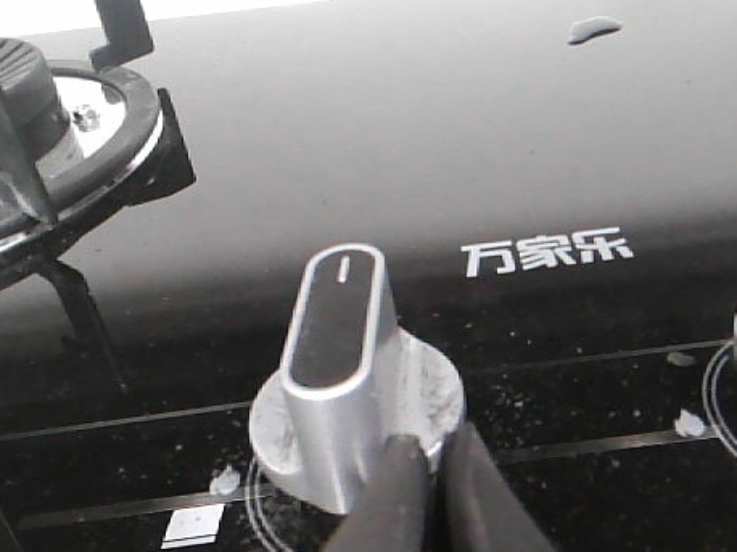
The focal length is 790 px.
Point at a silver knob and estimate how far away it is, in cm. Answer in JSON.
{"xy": [356, 382], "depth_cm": 12.7}
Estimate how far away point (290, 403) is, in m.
0.13
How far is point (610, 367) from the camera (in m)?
0.18
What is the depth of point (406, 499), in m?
0.09
